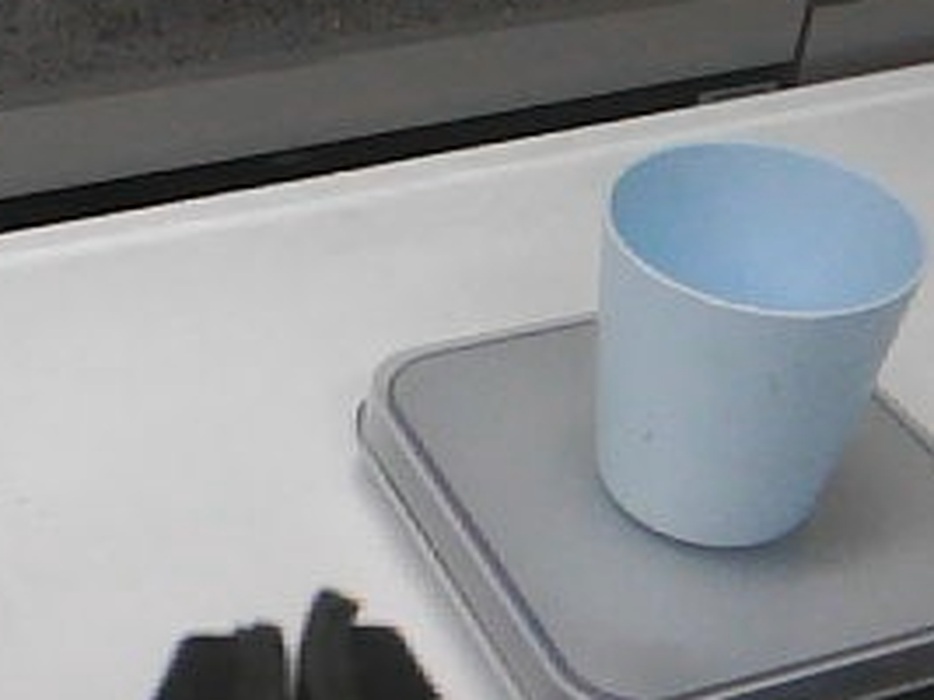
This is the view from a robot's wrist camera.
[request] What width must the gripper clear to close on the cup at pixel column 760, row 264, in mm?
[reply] ~68 millimeters
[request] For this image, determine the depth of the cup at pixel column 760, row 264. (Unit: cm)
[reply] ~44.0 centimeters
